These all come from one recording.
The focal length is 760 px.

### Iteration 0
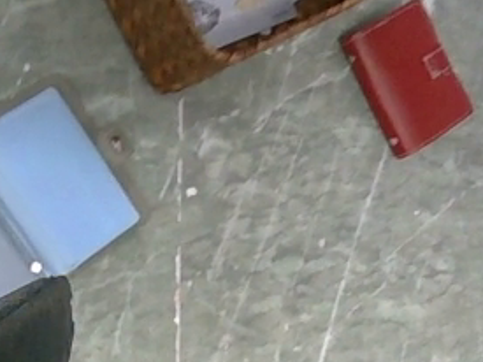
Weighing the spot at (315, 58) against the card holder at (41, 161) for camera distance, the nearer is the card holder at (41, 161).
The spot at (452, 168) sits 64 centimeters from the camera.

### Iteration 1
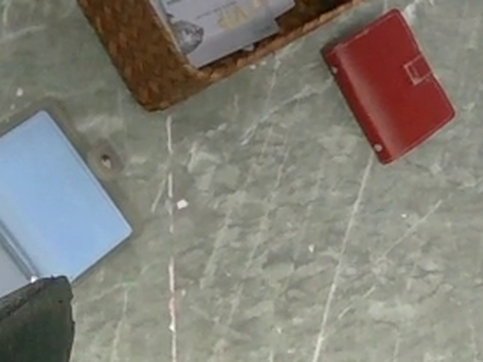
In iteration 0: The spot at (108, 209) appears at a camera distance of 47 centimeters.
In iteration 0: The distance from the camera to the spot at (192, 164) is 52 centimeters.
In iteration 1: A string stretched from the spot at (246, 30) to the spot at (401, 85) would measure 14 centimeters.
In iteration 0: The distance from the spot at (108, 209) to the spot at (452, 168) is 31 centimeters.
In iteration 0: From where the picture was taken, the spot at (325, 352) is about 55 centimeters away.
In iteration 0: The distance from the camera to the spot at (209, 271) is 51 centimeters.
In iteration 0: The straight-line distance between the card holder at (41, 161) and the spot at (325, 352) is 25 centimeters.
